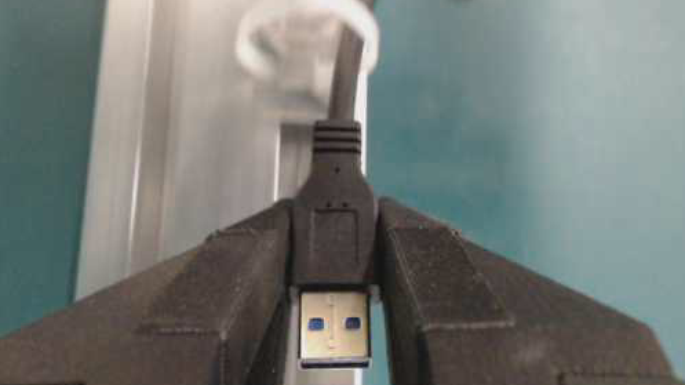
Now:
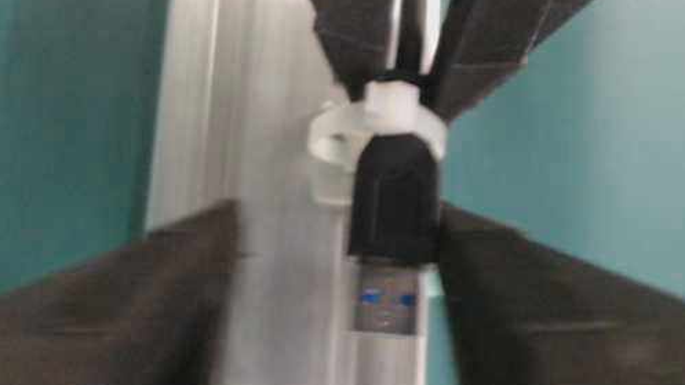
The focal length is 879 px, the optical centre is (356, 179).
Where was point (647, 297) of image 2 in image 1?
on the gripper
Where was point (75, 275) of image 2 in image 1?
on the gripper
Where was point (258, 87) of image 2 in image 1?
out of view
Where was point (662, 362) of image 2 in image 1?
on the gripper
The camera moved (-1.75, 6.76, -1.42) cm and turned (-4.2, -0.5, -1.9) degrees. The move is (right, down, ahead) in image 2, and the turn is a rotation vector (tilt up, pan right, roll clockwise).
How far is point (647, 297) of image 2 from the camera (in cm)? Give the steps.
In image 1: it moves with the camera, so can't triangulate
Estimated depth ≈ 9.8 cm
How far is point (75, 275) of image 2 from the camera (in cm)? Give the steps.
In image 1: it moves with the camera, so can't triangulate
Estimated depth ≈ 10.9 cm
